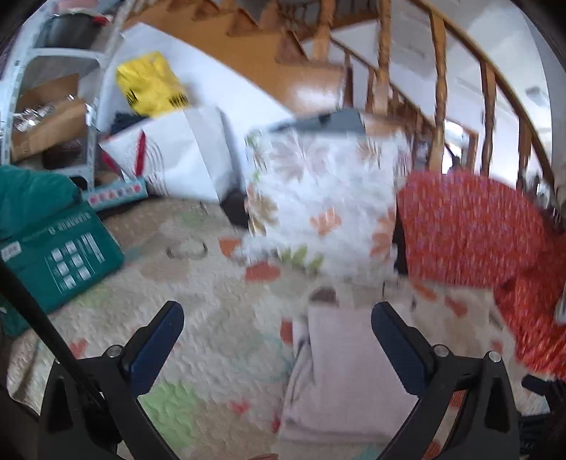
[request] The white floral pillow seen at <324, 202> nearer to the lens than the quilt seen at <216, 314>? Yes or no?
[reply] no
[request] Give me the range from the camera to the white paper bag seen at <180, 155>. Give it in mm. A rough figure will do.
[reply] 595 mm
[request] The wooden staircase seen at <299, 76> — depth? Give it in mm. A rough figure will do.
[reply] 650 mm
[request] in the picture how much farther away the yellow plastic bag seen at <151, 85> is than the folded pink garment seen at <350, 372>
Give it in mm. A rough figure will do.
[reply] 213 mm
